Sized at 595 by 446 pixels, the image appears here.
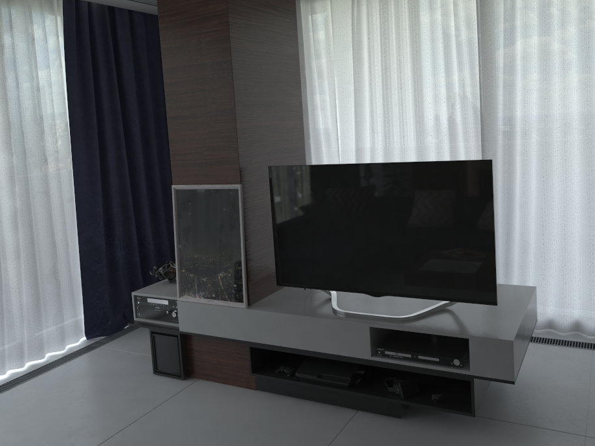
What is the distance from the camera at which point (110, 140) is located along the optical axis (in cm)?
449

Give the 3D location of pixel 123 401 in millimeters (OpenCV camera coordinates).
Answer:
(-997, 1023, 3363)

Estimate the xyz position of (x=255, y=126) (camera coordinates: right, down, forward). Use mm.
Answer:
(-246, -563, 3304)

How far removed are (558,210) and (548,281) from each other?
495 mm

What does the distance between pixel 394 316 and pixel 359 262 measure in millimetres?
341

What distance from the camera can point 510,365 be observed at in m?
2.60

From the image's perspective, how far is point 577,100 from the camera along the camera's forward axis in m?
3.65

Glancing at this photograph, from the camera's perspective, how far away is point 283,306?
3261 millimetres

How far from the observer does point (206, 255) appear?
11.0ft

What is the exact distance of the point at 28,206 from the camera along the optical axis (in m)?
3.90

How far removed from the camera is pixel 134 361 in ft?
12.9

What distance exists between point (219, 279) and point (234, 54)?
4.20 ft

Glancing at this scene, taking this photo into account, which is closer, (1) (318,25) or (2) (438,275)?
(2) (438,275)

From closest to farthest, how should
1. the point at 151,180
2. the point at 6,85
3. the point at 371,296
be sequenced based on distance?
1. the point at 371,296
2. the point at 6,85
3. the point at 151,180

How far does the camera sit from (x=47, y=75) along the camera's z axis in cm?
398

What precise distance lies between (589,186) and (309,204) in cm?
186

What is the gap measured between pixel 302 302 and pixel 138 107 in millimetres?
2494

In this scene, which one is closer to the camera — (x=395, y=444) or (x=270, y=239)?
(x=395, y=444)

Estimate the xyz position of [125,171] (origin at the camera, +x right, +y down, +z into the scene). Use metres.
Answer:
(-1.39, -0.41, 4.60)

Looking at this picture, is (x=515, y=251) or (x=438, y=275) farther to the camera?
(x=515, y=251)

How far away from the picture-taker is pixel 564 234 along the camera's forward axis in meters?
3.80

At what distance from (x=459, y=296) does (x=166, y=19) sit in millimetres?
2222

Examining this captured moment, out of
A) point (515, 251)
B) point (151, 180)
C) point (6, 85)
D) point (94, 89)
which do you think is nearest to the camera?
point (6, 85)
